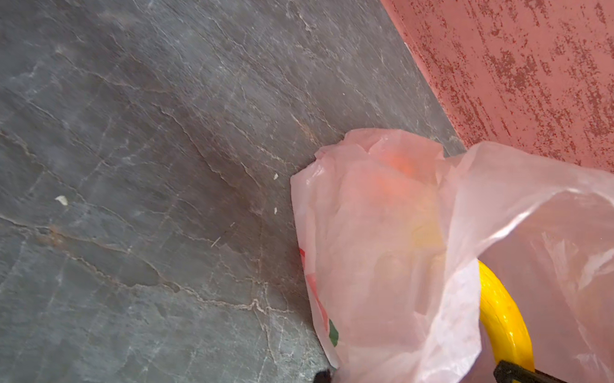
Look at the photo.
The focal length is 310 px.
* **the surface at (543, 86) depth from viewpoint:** 46.2 centimetres
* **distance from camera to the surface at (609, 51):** 40.0 centimetres
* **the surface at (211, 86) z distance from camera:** 26.1 centimetres
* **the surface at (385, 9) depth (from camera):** 49.2 centimetres
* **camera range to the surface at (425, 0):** 48.5 centimetres
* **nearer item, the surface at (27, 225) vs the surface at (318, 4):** The surface at (27, 225)
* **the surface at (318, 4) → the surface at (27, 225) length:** 35.0 centimetres
